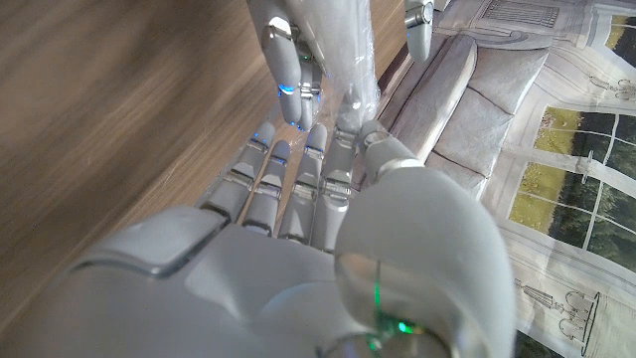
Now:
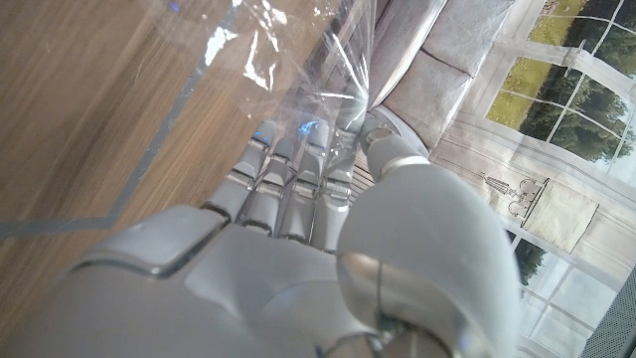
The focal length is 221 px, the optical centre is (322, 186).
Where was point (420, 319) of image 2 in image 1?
on the gripper
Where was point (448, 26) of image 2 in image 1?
[456, 133]
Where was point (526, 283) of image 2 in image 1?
out of view
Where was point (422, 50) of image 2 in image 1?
[434, 151]
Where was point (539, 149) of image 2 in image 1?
[577, 257]
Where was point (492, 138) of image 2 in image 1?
[520, 241]
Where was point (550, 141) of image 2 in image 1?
[587, 249]
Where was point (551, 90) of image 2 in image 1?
[572, 196]
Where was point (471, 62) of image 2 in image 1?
[483, 164]
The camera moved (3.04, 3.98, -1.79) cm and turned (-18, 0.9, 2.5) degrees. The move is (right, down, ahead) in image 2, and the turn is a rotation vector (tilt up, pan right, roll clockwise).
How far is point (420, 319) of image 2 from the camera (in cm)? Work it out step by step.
In image 1: it moves with the camera, so can't triangulate
Depth ≈ 4.8 cm
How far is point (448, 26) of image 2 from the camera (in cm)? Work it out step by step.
In image 1: (456, 133)
Lens distortion: small, but non-square pixels can throw off triangulation
Depth ≈ 54.2 cm
